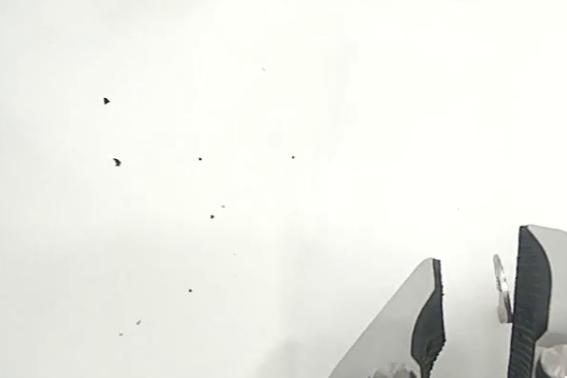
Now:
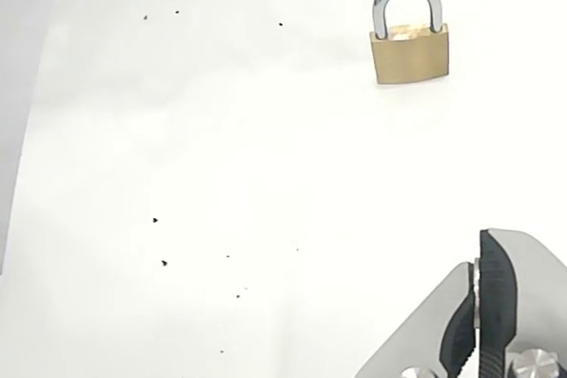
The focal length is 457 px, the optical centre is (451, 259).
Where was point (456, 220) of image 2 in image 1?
[514, 132]
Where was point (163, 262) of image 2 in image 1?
[116, 160]
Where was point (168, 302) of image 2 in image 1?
[124, 215]
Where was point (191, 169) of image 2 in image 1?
[157, 29]
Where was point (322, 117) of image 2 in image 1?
out of view
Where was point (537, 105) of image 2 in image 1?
out of view
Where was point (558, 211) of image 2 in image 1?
out of view
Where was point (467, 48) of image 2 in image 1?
out of view
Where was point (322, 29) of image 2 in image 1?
out of view
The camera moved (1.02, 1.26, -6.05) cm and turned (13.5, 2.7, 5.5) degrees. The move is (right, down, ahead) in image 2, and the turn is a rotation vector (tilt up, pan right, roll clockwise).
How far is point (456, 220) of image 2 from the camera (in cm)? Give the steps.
Same point in image 1: (514, 132)
Lens distortion: small
Without the rotation = (514, 132) rotated by (-13.5, -2.7, -5.5) degrees = (483, 239)
Parallax in x = 483 − 456 = 27 px
Pixels from centre = 483 − 451 = 32 px
Depth = (focal length × move right − pixels from centre × move ahead) ÷ parallax = (457 × 1.02 − 32 × (-6.05)) ÷ 27 = (466.14 − (-193.6)) ÷ 27 = 659.74 ÷ 27 = 24.4 cm
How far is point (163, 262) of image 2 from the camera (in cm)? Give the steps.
Same point in image 1: (116, 160)
Lens distortion: too large to triangulate
Depth ≈ 22.3 cm
